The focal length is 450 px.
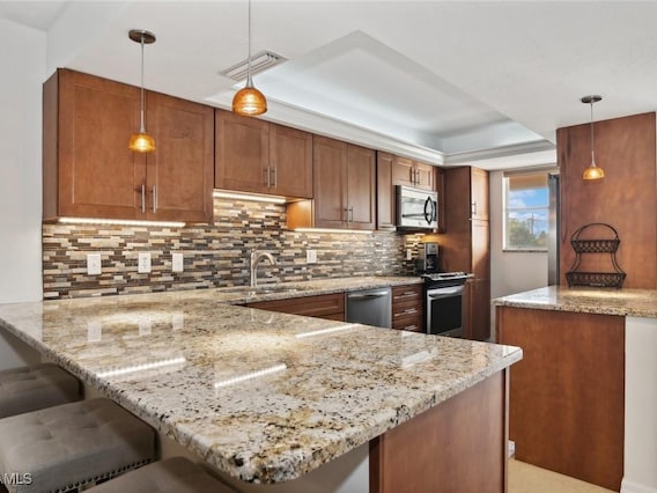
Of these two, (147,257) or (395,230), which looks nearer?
(147,257)

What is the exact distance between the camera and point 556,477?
2.34 meters

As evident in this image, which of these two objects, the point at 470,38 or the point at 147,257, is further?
the point at 147,257

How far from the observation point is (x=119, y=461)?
1.26 meters

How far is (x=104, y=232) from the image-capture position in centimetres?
271

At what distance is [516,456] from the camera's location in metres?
2.52

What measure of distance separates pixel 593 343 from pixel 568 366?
0.18 metres

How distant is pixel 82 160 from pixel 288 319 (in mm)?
1519

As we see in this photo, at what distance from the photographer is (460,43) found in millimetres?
2106

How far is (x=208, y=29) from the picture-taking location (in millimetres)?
1949

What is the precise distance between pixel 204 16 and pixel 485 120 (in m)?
3.41

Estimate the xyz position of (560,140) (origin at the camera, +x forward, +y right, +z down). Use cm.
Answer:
(359, 183, -83)

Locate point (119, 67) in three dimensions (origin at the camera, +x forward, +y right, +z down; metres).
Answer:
(2.33, -1.08, -0.92)

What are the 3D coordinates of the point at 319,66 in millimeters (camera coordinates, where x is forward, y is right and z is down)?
(3193, -62, -1269)

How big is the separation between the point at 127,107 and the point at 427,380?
234 cm

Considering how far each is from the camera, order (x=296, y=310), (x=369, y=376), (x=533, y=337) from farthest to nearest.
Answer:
1. (x=296, y=310)
2. (x=533, y=337)
3. (x=369, y=376)

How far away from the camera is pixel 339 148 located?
3912 millimetres

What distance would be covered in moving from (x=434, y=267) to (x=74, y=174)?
3.88 metres

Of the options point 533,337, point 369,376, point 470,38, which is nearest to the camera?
point 369,376

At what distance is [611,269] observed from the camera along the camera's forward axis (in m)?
3.37

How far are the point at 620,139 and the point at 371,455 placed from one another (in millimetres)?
3400

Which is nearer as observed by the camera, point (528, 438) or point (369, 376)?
point (369, 376)

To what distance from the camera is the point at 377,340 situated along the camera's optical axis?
1358mm
